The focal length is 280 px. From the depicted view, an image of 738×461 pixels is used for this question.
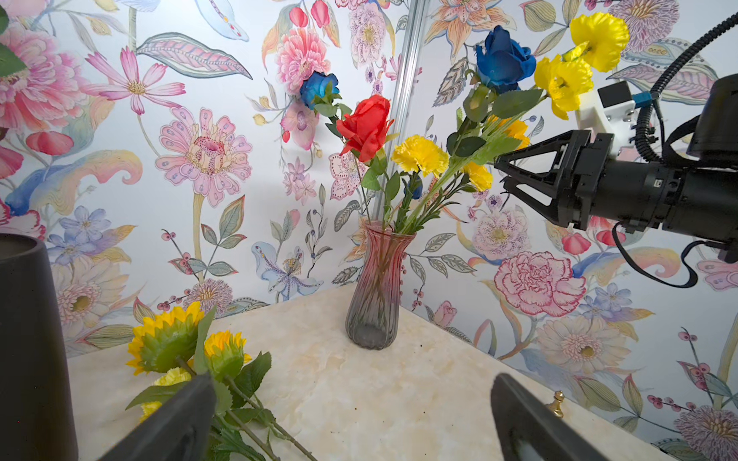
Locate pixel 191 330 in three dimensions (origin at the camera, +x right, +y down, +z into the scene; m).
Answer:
(-0.214, 0.113, 0.328)

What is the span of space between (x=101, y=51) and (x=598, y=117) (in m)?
0.596

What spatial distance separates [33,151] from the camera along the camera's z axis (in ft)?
1.037

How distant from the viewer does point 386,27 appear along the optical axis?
0.709m

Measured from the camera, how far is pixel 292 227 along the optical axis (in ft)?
2.090

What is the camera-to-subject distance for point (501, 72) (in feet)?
1.015

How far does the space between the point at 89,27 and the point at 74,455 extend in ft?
1.451

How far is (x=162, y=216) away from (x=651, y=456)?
808 millimetres

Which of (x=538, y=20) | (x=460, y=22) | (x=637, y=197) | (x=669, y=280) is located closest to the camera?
(x=637, y=197)

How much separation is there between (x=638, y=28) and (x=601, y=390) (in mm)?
611

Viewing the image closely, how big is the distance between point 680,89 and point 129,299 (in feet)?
3.073

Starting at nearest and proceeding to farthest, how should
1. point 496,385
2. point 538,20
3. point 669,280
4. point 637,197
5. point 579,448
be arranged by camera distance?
point 579,448, point 496,385, point 637,197, point 669,280, point 538,20

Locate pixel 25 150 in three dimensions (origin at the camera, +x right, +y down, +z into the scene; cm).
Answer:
(-40.5, -8.8, 31.1)

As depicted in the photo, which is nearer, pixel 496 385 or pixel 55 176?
pixel 496 385

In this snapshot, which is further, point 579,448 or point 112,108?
point 112,108

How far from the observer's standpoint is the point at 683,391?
0.494 metres

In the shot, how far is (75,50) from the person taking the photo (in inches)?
12.74

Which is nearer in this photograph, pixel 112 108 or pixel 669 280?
pixel 112 108

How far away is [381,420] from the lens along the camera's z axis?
0.388 metres

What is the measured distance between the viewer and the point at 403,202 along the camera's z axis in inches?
18.10

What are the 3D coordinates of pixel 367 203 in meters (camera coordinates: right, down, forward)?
(-0.005, -0.073, 0.825)

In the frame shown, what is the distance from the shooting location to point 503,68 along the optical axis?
1.005 ft

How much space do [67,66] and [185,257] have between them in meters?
0.279
